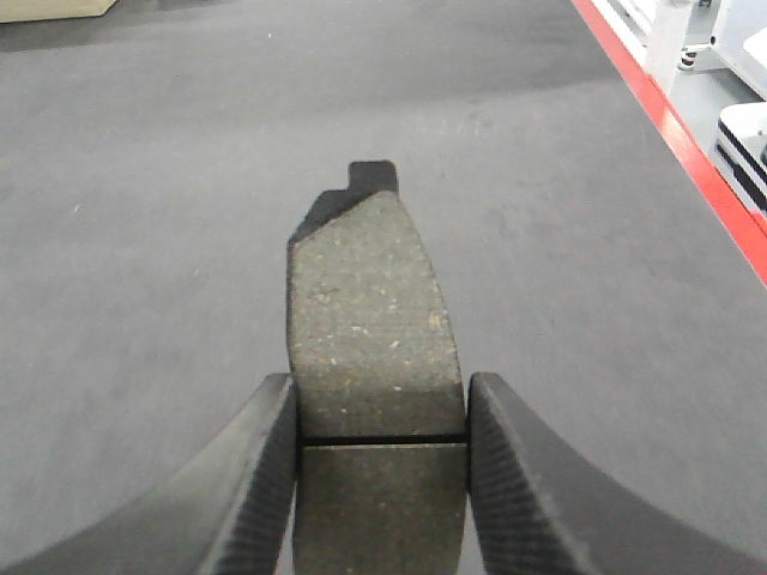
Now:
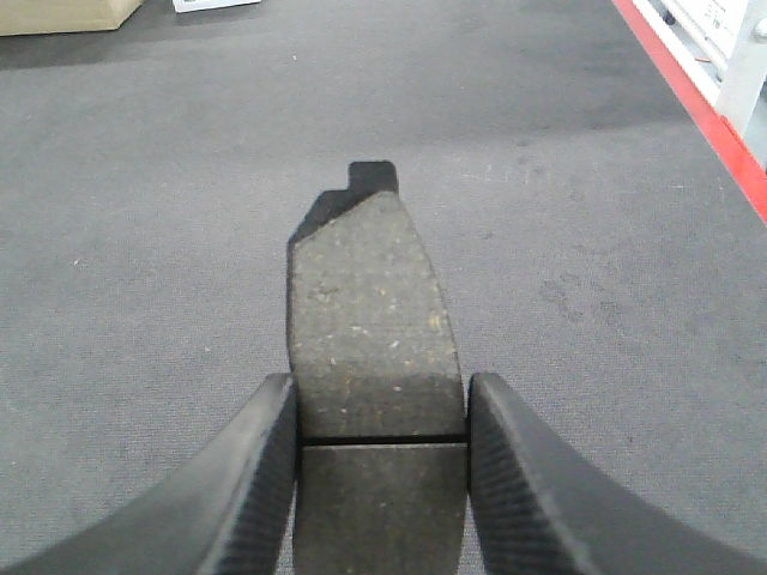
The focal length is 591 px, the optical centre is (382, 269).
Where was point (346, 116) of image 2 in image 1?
[317, 84]
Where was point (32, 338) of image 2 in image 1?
[40, 268]
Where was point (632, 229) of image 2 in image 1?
[564, 166]
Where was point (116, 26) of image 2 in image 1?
[102, 13]
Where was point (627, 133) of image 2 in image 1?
[566, 91]
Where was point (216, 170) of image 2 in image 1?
[199, 131]
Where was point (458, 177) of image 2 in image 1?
[416, 131]
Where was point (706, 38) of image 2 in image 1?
[638, 9]
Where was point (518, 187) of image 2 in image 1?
[468, 137]
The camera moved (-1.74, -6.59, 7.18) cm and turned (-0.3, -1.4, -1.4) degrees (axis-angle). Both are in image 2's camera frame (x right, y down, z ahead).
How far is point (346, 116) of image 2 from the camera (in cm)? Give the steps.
In image 1: (317, 84)
Lens distortion: small
Without the rotation = (317, 84) rotated by (0.3, 1.4, 1.4) degrees = (336, 80)
Disparity in y = 80 - 116 = -36 px
Pixels from centre = 80 - 269 = -189 px
Depth = (focal length · move down - pixels from centre · move ahead) / disparity = (591 · (-6.59) - (-189) · 7.18) / (-36) = (-3894.69 - (-1357.02)) / (-36) = -2537.67 / (-36) = 70.5 cm
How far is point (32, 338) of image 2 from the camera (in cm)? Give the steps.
In image 1: (40, 268)
Lens distortion: small
Without the rotation = (40, 268) rotated by (0.3, 1.4, 1.4) degrees = (59, 257)
Disparity in y = 257 - 338 = -81 px
Pixels from centre = 257 - 269 = -12 px
Depth = (focal length · move down - pixels from centre · move ahead) / disparity = (591 · (-6.59) - (-12) · 7.18) / (-81) = (-3894.69 - (-86.16)) / (-81) = -3808.53 / (-81) = 47.0 cm
